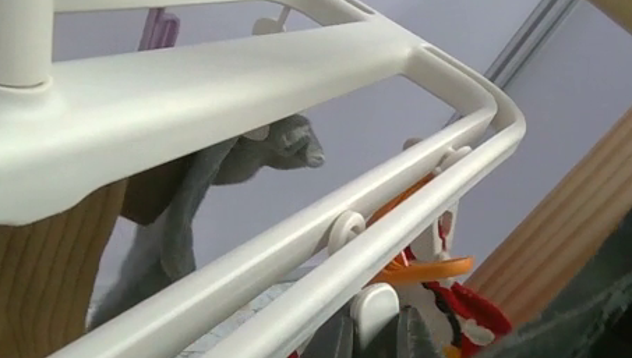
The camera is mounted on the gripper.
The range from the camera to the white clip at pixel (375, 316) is 5 inches.
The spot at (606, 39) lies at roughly 29 inches from the camera.
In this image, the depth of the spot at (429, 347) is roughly 4 inches.
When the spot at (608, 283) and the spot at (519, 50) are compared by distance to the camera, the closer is the spot at (608, 283).
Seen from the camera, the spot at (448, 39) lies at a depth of 29 inches.
